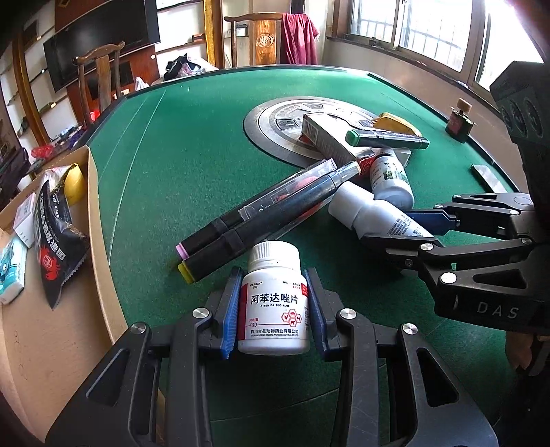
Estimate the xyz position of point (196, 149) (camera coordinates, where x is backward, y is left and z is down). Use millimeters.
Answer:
(-221, 87, -87)

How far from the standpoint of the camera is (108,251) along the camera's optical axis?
0.138 metres

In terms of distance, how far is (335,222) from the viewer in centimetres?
15.9

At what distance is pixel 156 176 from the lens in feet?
0.633

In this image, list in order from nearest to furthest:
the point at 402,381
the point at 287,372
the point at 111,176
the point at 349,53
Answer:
the point at 402,381 → the point at 287,372 → the point at 111,176 → the point at 349,53

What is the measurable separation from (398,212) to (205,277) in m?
0.134

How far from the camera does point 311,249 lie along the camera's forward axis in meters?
0.145

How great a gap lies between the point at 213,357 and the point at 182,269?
0.204 feet

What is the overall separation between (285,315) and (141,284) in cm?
10.5

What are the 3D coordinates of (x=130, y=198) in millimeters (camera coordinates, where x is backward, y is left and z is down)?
(-174, 140, -25)

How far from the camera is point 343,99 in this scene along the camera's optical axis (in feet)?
1.119

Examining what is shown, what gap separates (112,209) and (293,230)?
174 millimetres

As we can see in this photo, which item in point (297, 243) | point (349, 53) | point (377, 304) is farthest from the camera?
point (349, 53)

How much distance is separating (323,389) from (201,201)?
164 mm

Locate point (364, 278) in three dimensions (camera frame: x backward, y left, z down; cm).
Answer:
(-13.1, -6.2, 3.6)

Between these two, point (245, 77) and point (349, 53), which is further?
point (349, 53)

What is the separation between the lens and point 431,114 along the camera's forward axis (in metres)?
0.379

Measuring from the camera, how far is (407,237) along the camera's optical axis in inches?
4.06

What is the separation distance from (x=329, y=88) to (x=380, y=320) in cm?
45.6

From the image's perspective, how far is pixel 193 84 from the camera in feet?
1.367

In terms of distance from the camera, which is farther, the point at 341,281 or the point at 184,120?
the point at 184,120

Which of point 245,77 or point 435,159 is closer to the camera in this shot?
point 435,159

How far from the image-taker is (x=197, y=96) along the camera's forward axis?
34.7 cm
